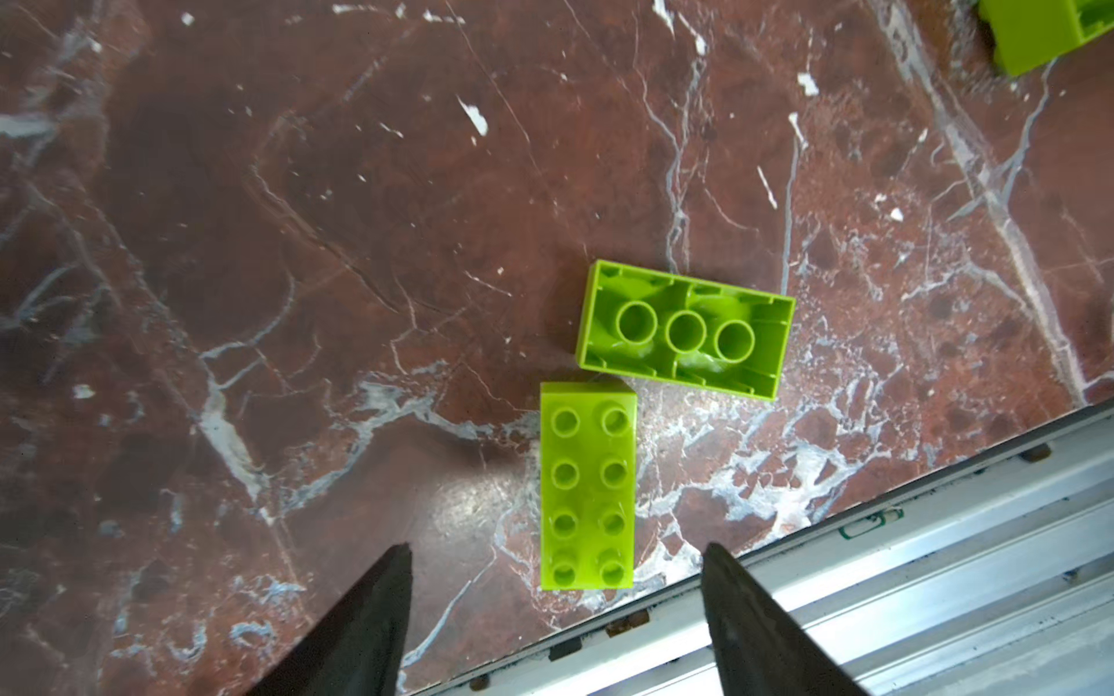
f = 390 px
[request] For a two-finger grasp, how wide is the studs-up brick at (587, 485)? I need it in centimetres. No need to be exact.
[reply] My estimate is 3 cm.
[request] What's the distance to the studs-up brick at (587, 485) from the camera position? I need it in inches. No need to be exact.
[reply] Estimated at 5 in.
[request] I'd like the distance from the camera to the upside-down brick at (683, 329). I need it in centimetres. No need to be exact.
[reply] I'd say 13 cm.
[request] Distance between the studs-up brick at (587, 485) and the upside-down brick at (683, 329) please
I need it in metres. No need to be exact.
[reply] That's roughly 0.06 m.
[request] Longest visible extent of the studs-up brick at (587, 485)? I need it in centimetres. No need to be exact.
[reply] About 7 cm, I think.
